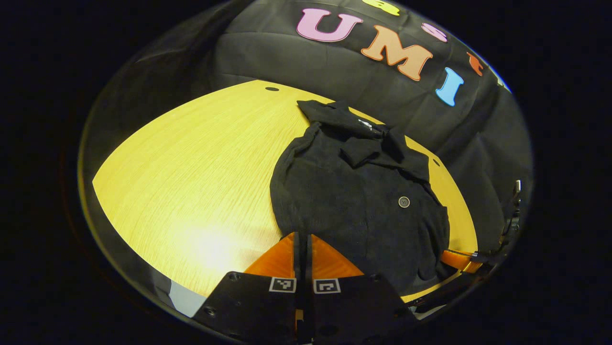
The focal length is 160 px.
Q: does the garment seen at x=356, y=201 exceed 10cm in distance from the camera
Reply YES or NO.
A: YES
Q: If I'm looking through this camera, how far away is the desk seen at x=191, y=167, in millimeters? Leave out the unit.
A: 146
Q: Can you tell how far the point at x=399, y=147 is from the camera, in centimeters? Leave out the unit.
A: 27.6
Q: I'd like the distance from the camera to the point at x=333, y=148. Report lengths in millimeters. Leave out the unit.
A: 255
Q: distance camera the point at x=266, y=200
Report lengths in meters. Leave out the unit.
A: 0.153
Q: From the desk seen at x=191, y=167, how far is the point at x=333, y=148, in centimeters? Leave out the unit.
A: 21.9
